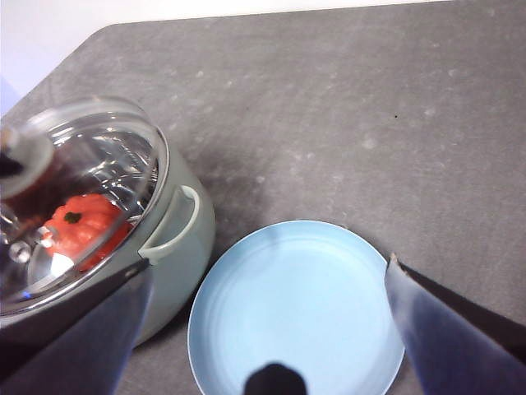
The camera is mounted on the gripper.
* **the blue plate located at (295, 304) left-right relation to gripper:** right
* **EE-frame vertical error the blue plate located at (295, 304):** 156 millimeters down
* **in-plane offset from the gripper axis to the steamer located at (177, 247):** 74 millimeters to the left, 73 millimeters down
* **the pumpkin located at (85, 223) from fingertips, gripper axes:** 179 millimeters to the left, 83 millimeters down, 212 millimeters forward
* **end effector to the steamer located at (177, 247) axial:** 147 millimeters
